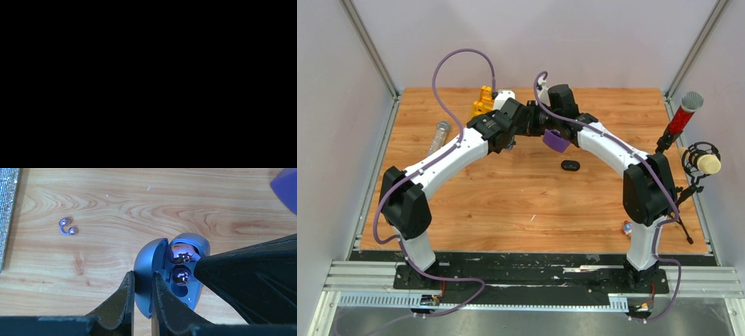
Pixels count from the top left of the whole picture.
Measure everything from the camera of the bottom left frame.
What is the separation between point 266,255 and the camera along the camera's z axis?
91 millimetres

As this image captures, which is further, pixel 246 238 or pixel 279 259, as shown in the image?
pixel 246 238

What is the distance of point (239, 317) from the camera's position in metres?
0.31

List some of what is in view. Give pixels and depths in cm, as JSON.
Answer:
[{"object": "pale grey-blue clamshell case", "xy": [150, 275], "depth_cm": 13.2}]

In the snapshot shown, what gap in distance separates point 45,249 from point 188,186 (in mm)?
245

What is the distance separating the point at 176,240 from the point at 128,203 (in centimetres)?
20.0

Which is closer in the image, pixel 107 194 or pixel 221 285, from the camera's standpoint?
pixel 221 285

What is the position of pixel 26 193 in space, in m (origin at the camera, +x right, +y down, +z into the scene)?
(-0.198, -0.095, 0.342)

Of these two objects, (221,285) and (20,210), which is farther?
(20,210)

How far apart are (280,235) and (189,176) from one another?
0.500 ft

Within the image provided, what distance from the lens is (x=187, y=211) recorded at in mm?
315

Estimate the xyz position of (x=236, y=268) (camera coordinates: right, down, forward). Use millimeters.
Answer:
(43, 8, 104)

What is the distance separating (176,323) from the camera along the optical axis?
0.230 ft

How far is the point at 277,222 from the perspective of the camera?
301mm

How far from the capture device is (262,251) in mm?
93

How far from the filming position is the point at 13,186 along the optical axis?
319 mm

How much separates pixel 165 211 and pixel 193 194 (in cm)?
4.7

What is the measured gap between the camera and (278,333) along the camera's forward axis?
33 millimetres
